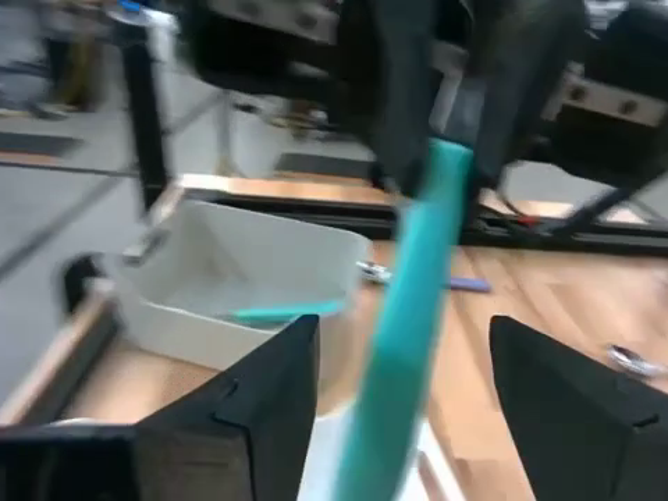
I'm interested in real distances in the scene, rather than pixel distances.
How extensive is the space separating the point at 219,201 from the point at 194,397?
572mm

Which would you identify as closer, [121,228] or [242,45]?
[242,45]

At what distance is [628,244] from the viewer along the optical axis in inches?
23.49

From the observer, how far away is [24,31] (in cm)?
401.4

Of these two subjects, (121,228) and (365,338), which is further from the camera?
(121,228)

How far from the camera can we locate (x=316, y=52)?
154mm

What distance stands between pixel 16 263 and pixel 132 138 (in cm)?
77.1

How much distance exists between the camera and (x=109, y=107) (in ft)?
12.961

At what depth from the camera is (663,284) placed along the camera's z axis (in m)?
0.541

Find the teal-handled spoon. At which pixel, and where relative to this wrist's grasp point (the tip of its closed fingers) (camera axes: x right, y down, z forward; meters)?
(404, 298), offset (-0.001, -0.008, 0.002)

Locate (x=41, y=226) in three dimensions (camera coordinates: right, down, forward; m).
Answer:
(-1.377, -0.114, 2.215)

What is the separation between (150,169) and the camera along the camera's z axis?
5.851ft

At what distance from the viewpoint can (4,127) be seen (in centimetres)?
328.4

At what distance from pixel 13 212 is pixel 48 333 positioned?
105.0 cm

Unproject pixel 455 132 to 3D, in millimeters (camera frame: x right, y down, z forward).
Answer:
(32, -30, 115)

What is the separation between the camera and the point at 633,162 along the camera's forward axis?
163mm

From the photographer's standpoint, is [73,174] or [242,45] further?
[73,174]

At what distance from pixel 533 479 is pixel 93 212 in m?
2.633
